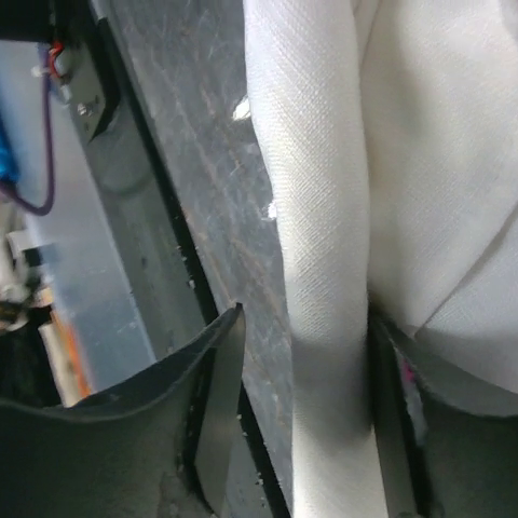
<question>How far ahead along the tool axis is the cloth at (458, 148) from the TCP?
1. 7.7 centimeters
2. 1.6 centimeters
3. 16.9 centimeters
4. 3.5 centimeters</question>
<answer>2.</answer>
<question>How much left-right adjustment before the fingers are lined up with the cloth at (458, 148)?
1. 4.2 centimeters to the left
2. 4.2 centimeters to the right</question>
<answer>2.</answer>
